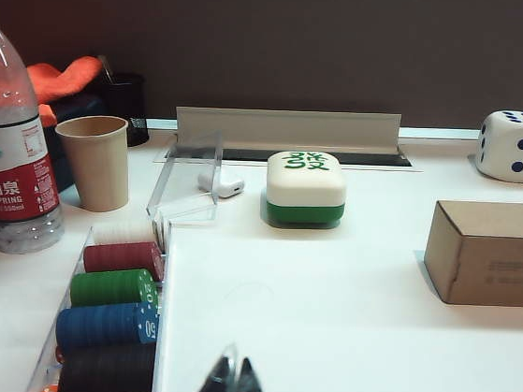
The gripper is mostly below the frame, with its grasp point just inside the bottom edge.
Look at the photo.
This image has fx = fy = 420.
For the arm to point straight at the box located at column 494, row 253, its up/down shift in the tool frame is 12 cm down.
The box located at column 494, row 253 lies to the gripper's right.
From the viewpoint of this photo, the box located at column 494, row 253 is 34 cm away.
